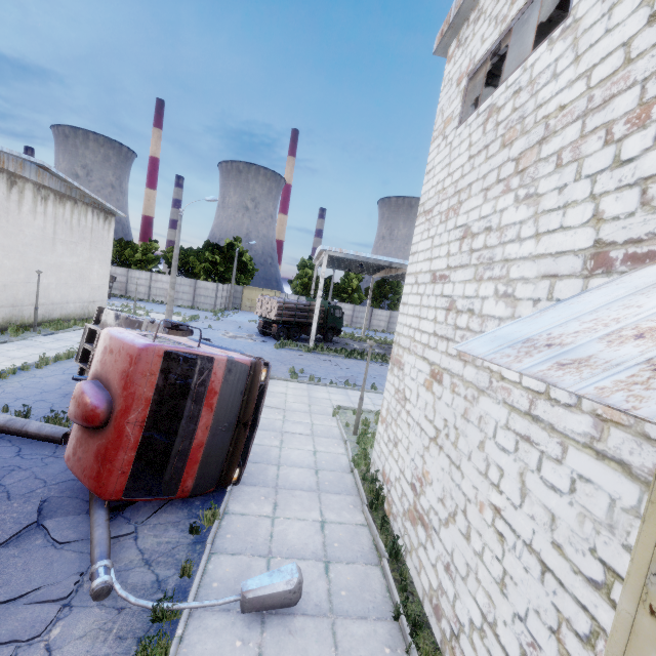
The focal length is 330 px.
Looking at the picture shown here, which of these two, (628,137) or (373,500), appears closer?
(628,137)

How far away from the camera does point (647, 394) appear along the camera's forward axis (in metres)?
1.08

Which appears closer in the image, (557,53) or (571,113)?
(571,113)

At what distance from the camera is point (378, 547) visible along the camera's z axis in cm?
624

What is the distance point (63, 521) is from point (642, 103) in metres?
9.44

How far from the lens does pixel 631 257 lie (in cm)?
278

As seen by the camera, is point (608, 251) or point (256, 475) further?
point (256, 475)

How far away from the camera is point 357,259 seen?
88.4ft

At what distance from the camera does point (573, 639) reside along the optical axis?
277 centimetres

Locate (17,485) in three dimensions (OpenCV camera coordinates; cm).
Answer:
(-602, 306, 637)

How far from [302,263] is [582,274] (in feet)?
211

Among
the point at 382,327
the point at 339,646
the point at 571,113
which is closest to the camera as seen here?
the point at 571,113

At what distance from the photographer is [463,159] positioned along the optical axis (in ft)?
20.5

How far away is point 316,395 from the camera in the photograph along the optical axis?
15102mm

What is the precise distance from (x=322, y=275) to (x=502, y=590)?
929 inches

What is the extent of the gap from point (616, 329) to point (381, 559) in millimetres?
6191

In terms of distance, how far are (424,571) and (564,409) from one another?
3.89 metres

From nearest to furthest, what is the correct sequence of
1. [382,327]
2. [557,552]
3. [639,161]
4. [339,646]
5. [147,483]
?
[639,161] < [557,552] < [339,646] < [147,483] < [382,327]

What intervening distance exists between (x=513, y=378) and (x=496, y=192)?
286 cm

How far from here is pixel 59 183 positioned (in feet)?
63.0

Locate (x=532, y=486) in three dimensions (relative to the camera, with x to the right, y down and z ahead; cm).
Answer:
(215, 166, 344)

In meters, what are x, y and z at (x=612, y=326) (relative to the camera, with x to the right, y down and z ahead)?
(1.40, -0.01, 1.61)

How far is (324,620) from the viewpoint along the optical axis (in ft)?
15.5
